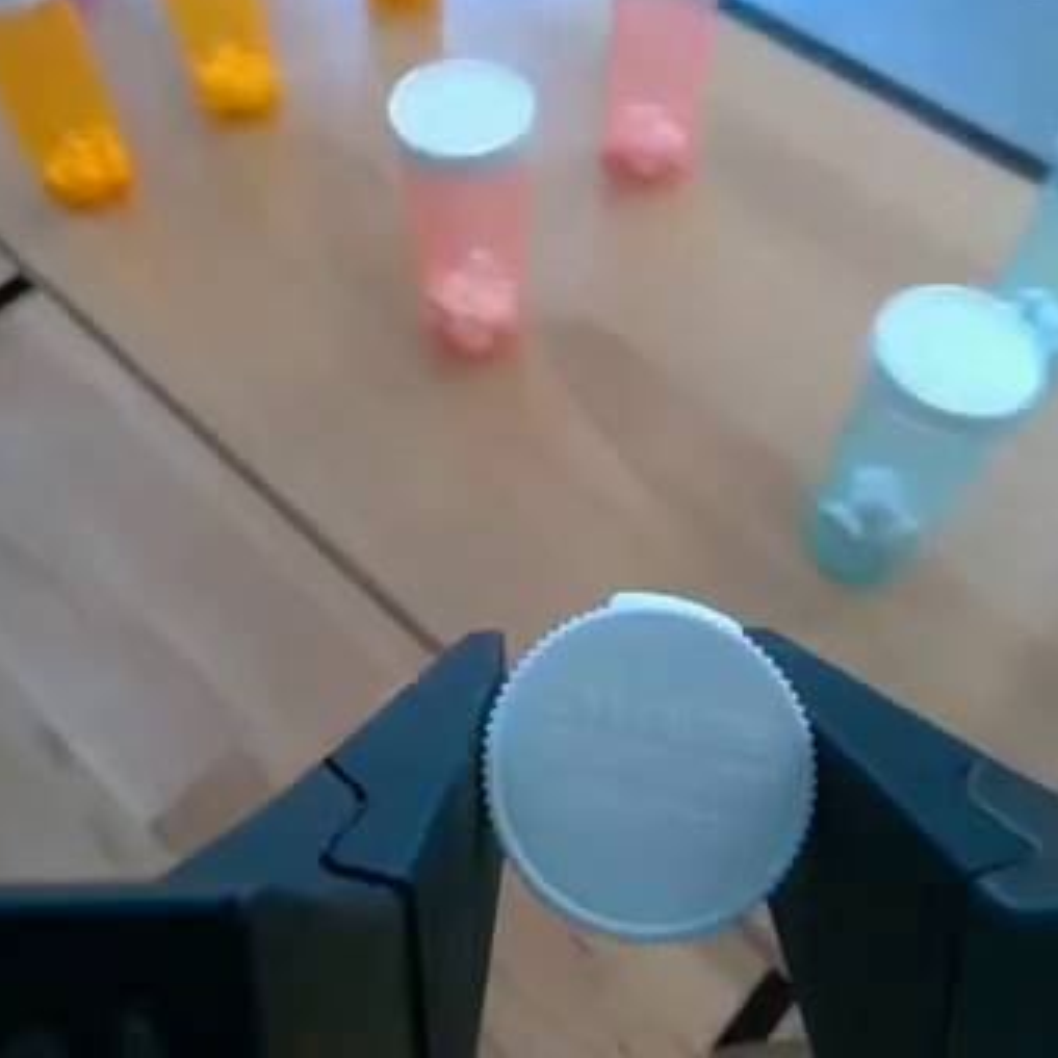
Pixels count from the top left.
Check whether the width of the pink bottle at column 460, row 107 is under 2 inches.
yes
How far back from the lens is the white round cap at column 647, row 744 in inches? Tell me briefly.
About 3.1 inches from the camera.
